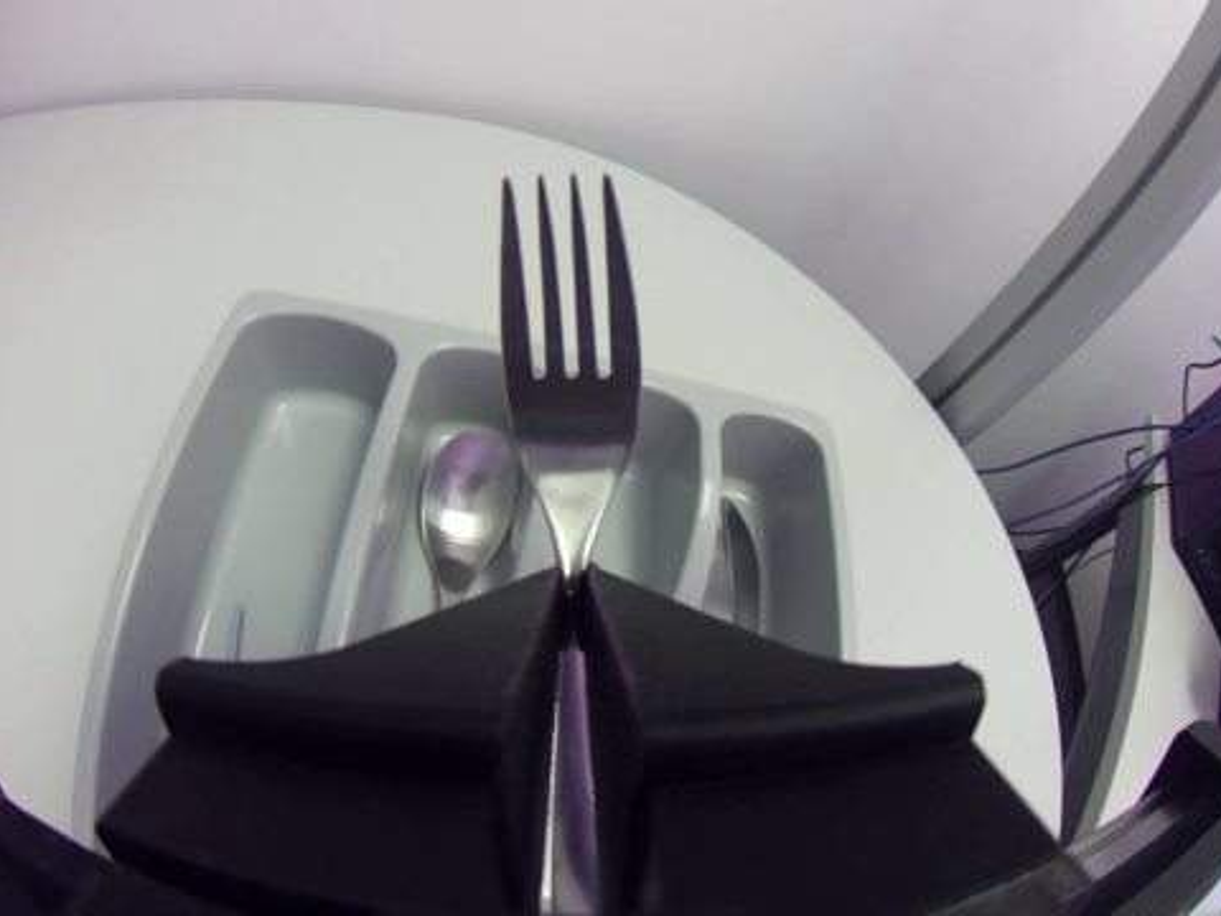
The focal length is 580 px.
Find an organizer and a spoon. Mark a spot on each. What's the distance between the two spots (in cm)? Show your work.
Organizer: pixel (275, 459), depth ≈ 24.8 cm
Spoon: pixel (464, 497), depth ≈ 24.3 cm
Gap across the image ≈ 9.6 cm
Depth gap = 24.8 - 24.3 = 0.5 cm
Distance = √(gap across the image² + depth gap²) = √(9.6² + 0.5²) = 9.6 cm
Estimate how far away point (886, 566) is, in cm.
29.9
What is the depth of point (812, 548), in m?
0.24
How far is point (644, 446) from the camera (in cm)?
26.6
